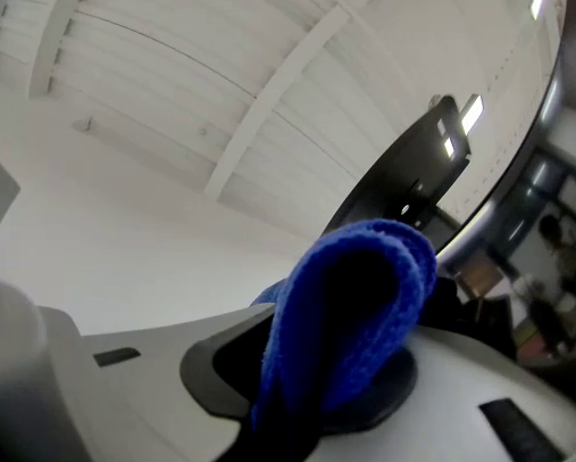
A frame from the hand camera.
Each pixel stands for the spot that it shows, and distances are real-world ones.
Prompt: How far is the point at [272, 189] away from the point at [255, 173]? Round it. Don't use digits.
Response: nineteen centimetres

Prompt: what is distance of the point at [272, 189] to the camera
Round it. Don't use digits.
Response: one hundred thirty-five centimetres

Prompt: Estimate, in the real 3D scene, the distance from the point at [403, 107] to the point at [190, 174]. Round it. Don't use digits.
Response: one hundred eighty-one centimetres

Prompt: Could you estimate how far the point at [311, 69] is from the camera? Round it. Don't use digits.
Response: eighty-three centimetres

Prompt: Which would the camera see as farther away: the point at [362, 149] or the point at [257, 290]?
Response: the point at [362, 149]

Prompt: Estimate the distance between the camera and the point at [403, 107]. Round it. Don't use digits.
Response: one hundred three centimetres

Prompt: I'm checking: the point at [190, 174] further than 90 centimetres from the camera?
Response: yes

